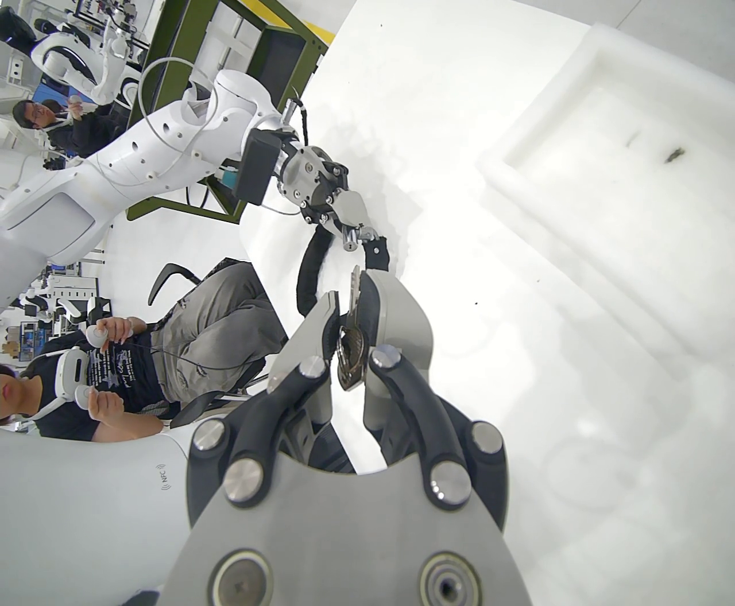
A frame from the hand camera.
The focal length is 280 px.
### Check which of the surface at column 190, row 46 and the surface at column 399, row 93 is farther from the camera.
surface at column 190, row 46

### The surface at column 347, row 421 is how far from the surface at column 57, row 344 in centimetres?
109.9

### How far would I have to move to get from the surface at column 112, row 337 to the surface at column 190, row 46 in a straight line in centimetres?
90.6

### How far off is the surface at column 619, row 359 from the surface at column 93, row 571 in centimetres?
58.8

